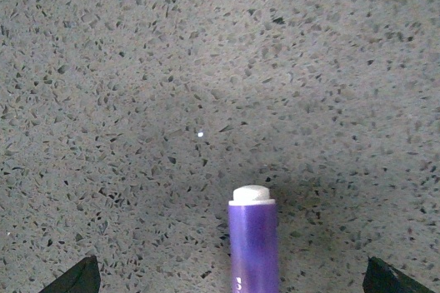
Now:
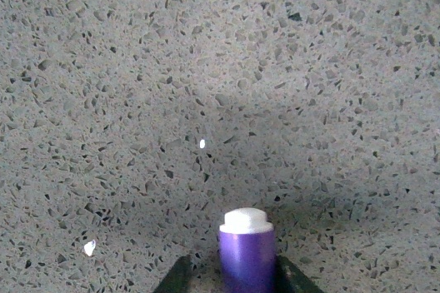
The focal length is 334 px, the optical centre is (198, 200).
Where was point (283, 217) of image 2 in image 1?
[274, 196]
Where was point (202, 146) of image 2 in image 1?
[200, 135]
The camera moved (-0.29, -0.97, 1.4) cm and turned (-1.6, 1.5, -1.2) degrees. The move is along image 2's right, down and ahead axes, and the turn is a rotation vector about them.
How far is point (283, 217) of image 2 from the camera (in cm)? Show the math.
Match in image 1: (274, 196)
Lens distortion: small
Without the rotation = (274, 196) rotated by (1.6, -1.5, 1.2) degrees = (265, 188)
Parallax in y = 188 - 217 = -29 px
Pixels from centre = 188 - 200 = -12 px
Depth = (focal length × move down - pixels from centre × move ahead) / parallax = (334 × (-0.97) - (-12) × 1.4) / (-29) = (-323.98 - (-16.8)) / (-29) = -307.18 / (-29) = 10.6 cm
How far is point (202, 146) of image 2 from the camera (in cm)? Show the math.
Match in image 1: (200, 135)
Lens distortion: small
Without the rotation = (200, 135) rotated by (1.6, -1.5, 1.2) degrees = (193, 125)
Parallax in y = 125 - 146 = -21 px
Pixels from centre = 125 - 200 = -75 px
Depth = (focal length × move down - pixels from centre × move ahead) / parallax = (334 × (-0.97) - (-75) × 1.4) / (-21) = (-323.98 - (-105)) / (-21) = -218.98 / (-21) = 10.4 cm
